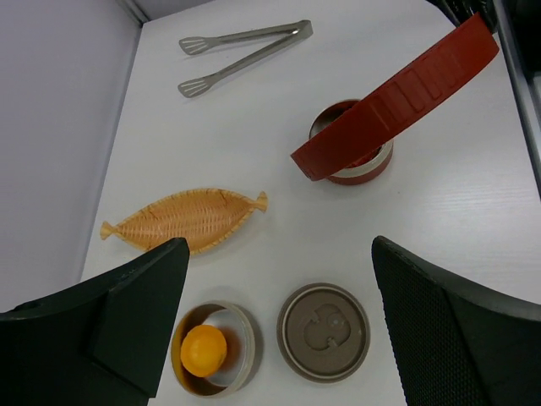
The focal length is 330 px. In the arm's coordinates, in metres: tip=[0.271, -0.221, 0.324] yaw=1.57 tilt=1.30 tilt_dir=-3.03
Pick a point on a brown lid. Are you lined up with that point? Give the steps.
Brown lid: pixel (324, 337)
Going straight down, the gripper lands at: (368, 309)
Offset right in the image ≈ -0.057 m
Offset up in the image ≈ -0.033 m
Image right, in the arm's axes = (cos(yaw), sin(yaw)) = (cos(1.57), sin(1.57)) = (0.001, 1.000)
Image up, in the arm's axes = (-sin(yaw), cos(yaw)) = (-1.000, 0.001)
Move = offset right × image right + offset up × image up = -0.057 × (0.001, 1.000) + (-0.033) × (-1.000, 0.001) = (0.033, -0.057) m
Goal = tip + move = (0.271, -0.221) + (0.033, -0.057) = (0.304, -0.278) m
Distance to move = √(0.033² + (-0.057)²) = 0.066 m
Lined up (within 0.02 m)? 0.066 ≥ 0.02, so no
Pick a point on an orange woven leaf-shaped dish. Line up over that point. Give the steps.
Orange woven leaf-shaped dish: pixel (204, 216)
Going straight down, the gripper lands at: (368, 309)
Offset right in the image ≈ -0.241 m
Offset up in the image ≈ 0.149 m
Image right, in the arm's axes = (cos(yaw), sin(yaw)) = (cos(1.57), sin(1.57)) = (0.001, 1.000)
Image up, in the arm's axes = (-sin(yaw), cos(yaw)) = (-1.000, 0.001)
Move = offset right × image right + offset up × image up = -0.241 × (0.001, 1.000) + 0.149 × (-1.000, 0.001) = (-0.149, -0.241) m
Goal = tip + move = (0.271, -0.221) + (-0.149, -0.241) = (0.122, -0.462) m
Distance to move = √((-0.149)² + (-0.241)²) = 0.283 m
Lined up already (within 0.02 m)? 0.283 ≥ 0.02, so no
